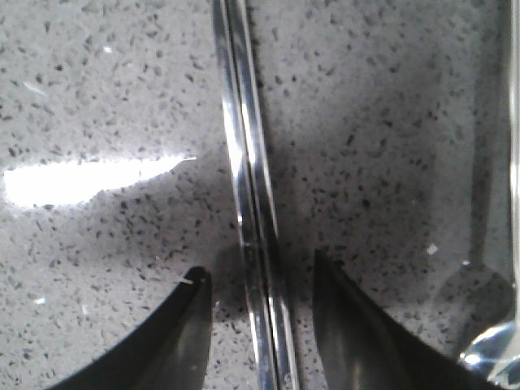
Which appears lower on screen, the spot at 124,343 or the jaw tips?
The spot at 124,343
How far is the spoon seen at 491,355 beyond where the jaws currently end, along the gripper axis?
About 1.1 cm
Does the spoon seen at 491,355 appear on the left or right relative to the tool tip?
Right
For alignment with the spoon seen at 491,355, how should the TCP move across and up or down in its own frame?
Right 7.7 cm, down 3.2 cm
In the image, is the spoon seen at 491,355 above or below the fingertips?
Below
